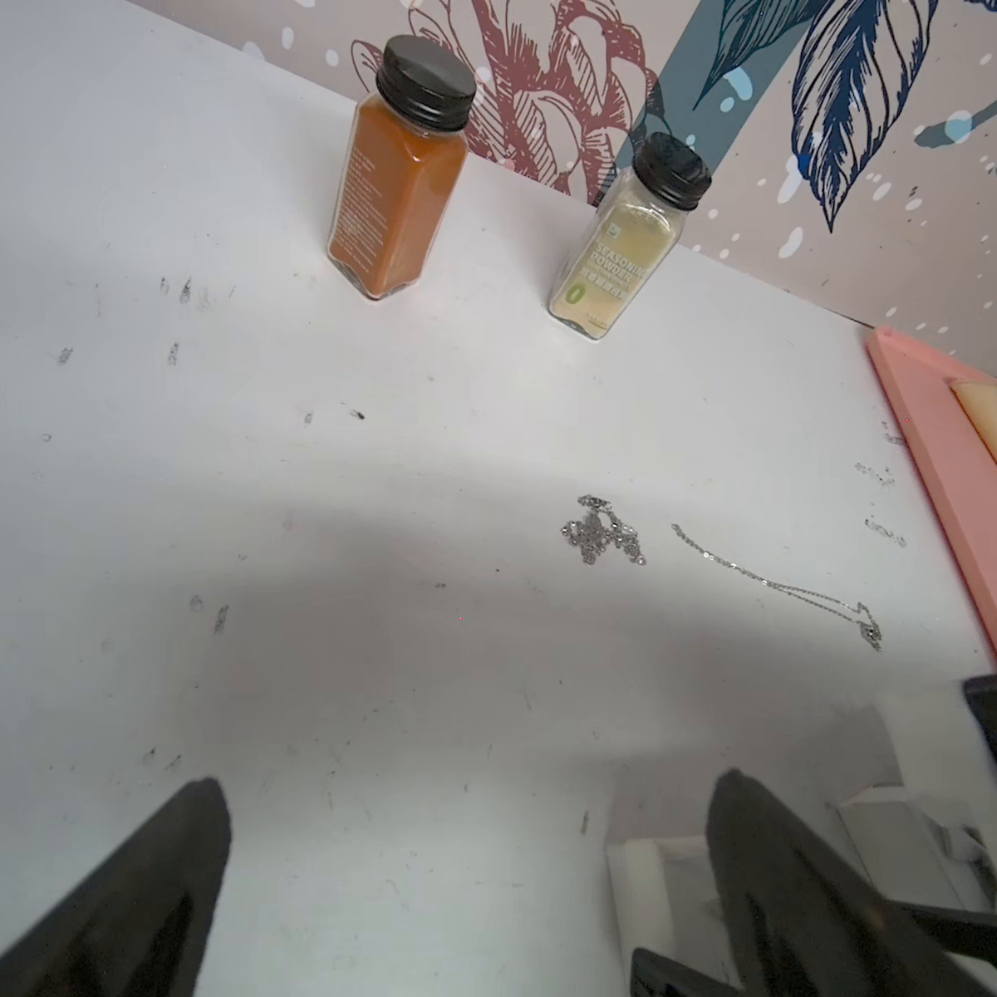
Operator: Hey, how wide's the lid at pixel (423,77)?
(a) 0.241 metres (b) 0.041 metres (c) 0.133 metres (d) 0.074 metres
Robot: b
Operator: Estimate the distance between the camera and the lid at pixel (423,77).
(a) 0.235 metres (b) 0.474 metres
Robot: a
